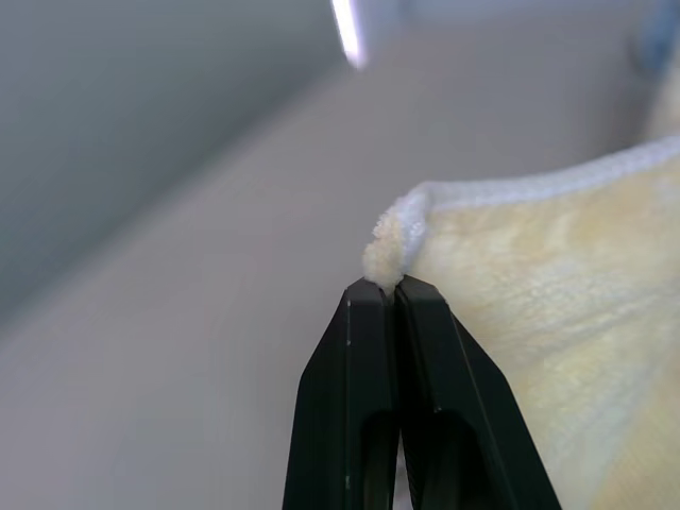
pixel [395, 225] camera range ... 3.7 inches
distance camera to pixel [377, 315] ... 3.0 inches
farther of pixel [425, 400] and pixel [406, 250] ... pixel [406, 250]
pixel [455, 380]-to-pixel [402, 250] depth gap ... 1.1 inches
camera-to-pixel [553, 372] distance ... 4.2 inches
